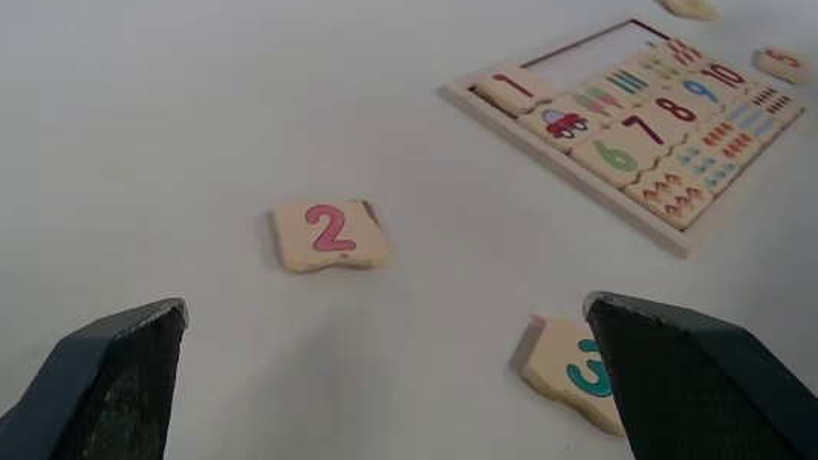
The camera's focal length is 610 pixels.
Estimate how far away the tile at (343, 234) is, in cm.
20.5
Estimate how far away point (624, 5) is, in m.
0.404
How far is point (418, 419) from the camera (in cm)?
15.7
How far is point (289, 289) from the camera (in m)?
0.179
